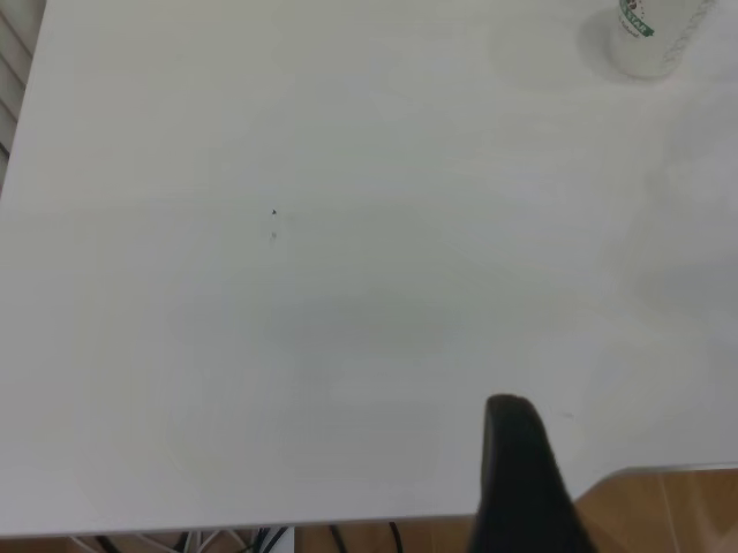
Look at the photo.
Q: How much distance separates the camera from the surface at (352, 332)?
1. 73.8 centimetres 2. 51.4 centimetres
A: 2
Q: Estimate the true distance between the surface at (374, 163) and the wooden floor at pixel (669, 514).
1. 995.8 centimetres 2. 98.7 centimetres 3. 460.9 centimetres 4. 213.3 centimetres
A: 2
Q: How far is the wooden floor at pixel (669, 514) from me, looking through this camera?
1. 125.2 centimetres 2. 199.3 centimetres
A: 1
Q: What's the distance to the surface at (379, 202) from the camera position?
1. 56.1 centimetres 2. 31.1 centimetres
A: 1
